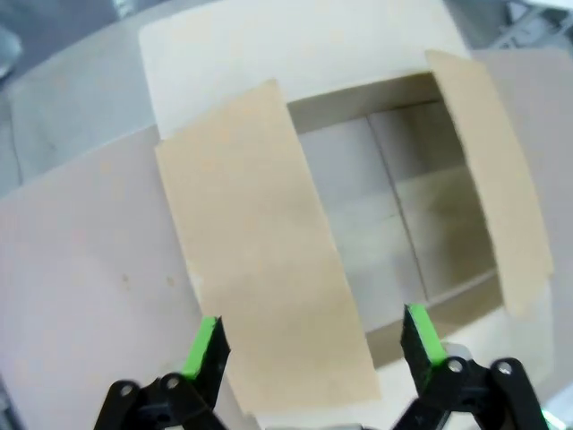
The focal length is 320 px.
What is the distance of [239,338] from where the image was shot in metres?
0.25

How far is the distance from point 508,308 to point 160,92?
14.39 inches

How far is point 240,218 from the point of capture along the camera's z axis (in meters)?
0.24

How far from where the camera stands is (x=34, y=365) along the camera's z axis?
338mm

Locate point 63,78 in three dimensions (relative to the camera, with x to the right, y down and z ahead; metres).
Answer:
(-1.113, -0.705, 1.238)

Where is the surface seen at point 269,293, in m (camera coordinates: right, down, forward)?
(-0.013, 0.054, 0.234)

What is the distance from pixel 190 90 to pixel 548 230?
52.6 centimetres

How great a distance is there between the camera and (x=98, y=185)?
362mm

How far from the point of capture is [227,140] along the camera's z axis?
0.790 feet

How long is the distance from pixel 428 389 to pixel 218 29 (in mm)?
325

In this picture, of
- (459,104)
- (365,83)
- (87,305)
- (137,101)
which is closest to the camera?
(459,104)

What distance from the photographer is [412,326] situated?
122 mm

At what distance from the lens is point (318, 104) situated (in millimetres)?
305

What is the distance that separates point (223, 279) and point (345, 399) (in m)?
0.13

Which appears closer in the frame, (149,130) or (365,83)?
(365,83)

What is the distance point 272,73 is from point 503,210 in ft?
0.80

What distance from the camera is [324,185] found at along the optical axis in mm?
375

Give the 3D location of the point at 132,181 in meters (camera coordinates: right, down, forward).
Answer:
(-0.188, -0.047, 0.365)

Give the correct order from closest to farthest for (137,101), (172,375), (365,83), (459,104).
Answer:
1. (172,375)
2. (459,104)
3. (365,83)
4. (137,101)

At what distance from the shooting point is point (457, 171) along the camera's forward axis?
384 mm

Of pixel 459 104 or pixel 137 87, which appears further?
pixel 137 87

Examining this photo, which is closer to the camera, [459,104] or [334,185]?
[459,104]

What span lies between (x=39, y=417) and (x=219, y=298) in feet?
1.40
